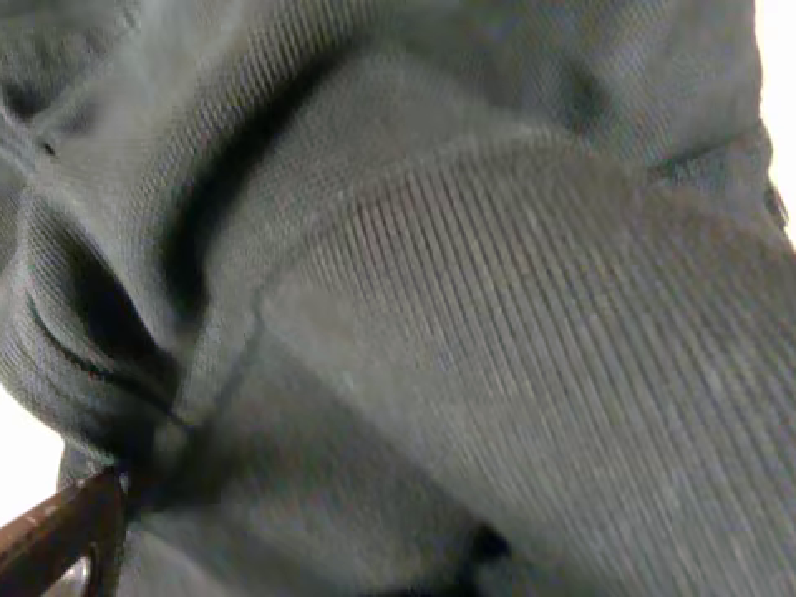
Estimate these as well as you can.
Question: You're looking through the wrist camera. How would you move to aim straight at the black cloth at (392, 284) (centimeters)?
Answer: 0.6 cm to the right, 4.6 cm up

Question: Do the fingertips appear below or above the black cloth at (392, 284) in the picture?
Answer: below

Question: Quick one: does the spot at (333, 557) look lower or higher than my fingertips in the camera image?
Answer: lower

